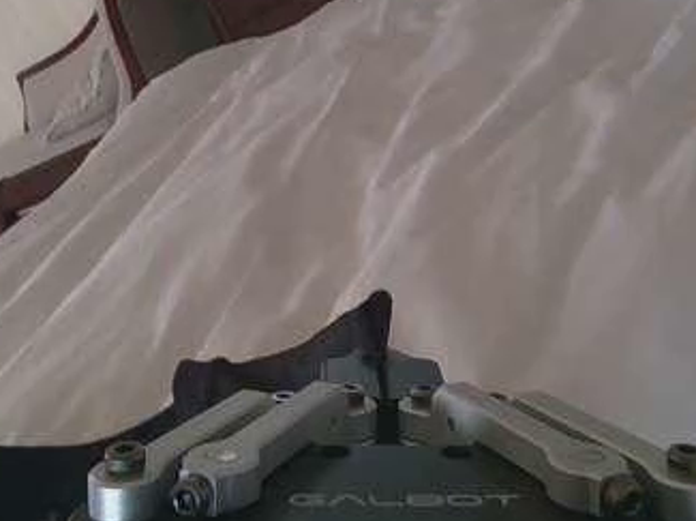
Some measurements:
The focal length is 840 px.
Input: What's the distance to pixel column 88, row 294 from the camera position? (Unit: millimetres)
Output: 655
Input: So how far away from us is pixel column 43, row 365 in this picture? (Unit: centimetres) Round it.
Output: 58
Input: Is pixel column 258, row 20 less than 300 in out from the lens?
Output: yes
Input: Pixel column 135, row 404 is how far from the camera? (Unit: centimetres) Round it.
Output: 50
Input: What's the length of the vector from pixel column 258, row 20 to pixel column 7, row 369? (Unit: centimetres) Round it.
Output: 244
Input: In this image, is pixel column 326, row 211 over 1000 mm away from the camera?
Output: no
